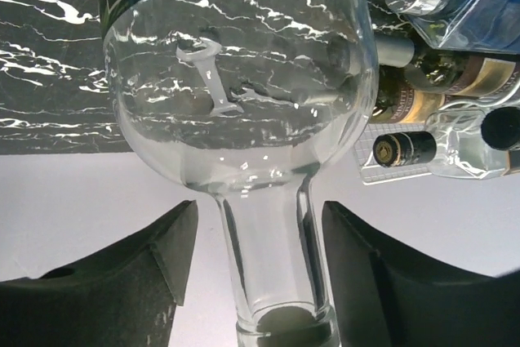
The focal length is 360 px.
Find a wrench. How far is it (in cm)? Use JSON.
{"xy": [202, 57], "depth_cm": 9.0}
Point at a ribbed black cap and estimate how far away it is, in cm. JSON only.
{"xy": [402, 149], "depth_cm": 29.0}
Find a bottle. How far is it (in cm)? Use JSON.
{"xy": [477, 10], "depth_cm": 24.0}
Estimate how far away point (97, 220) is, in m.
0.561
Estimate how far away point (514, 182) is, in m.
0.570
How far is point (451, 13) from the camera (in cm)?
24.5
